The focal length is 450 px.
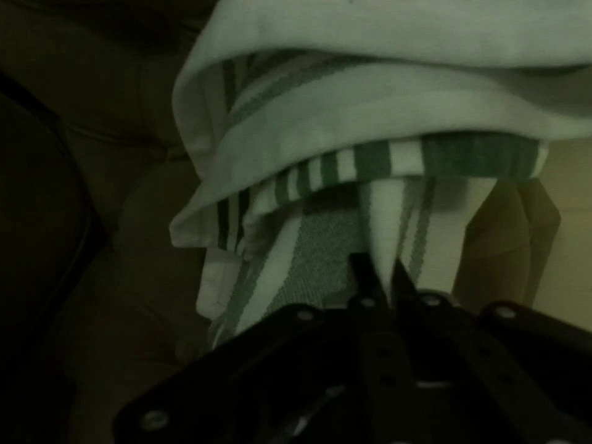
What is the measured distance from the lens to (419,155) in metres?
0.139

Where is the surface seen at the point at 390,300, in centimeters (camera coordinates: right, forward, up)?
(2.9, 13.8, -2.4)

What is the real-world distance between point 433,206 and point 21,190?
1.026 ft

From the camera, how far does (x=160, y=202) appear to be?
13.41 inches

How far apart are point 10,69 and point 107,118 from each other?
7.4cm

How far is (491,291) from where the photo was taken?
299 mm

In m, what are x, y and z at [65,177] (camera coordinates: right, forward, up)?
(-0.187, 0.366, 0.036)

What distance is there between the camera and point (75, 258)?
1.252 feet

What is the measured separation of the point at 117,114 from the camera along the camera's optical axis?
11.95 inches

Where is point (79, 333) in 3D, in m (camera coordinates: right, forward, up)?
(-0.176, 0.368, -0.091)

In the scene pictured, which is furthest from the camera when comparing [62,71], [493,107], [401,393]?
[62,71]

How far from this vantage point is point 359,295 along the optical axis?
13.2 cm

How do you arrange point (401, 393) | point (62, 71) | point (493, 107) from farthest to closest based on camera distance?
point (62, 71) > point (493, 107) > point (401, 393)

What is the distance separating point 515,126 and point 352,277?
0.225 feet

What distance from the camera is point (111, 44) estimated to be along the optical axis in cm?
24.7

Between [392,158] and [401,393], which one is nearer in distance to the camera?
[401,393]

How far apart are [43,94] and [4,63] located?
29 millimetres

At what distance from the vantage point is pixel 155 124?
29.2 cm

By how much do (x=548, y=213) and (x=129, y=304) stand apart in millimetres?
362

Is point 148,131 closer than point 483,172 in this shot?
No

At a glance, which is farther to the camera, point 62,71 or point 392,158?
point 62,71

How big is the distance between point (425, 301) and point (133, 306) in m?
0.294

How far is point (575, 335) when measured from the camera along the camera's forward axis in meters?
0.110
